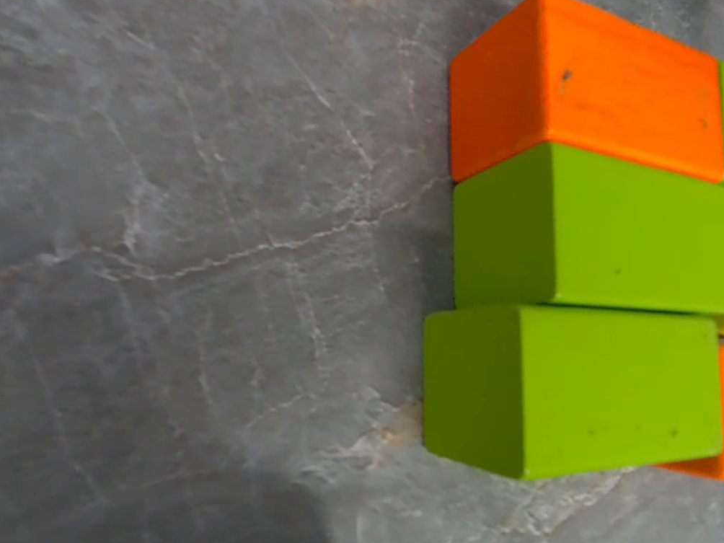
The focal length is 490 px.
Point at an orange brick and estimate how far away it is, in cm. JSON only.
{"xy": [572, 77], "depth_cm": 9.7}
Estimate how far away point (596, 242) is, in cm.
9.7
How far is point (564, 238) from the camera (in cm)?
9.3
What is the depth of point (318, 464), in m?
0.101
